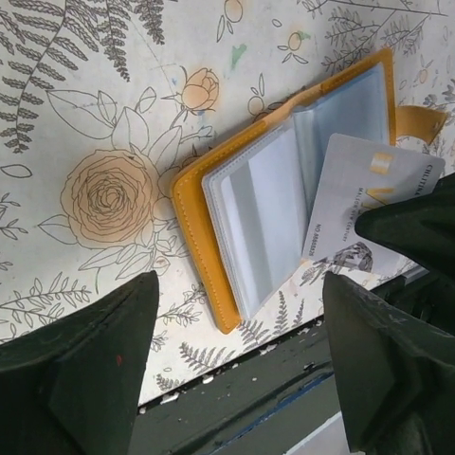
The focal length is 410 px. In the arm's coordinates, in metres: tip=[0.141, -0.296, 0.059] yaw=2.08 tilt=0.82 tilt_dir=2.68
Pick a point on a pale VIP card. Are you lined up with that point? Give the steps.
Pale VIP card: at (375, 174)
Spot straight below the gripper: (168, 236)
Gap right in the picture: about 0.092 m
Gap up in the picture: about 0.021 m
Picture right, in the arm's axes = (cos(yaw), sin(yaw)) = (cos(2.08), sin(2.08)) = (-0.487, 0.873)
Picture up, in the arm's axes = (-sin(yaw), cos(yaw)) = (-0.873, -0.487)
Move = gap right * picture right + gap up * picture up = 0.092 * (-0.487, 0.873) + 0.021 * (-0.873, -0.487) = (-0.063, 0.070) m
Target = tip + move = (0.141, -0.296) + (-0.063, 0.070) = (0.078, -0.226) m
Length of the move = sqrt((-0.063)^2 + 0.070^2) = 0.094 m
Lined up (within 0.02 m)? 0.094 >= 0.02, so no
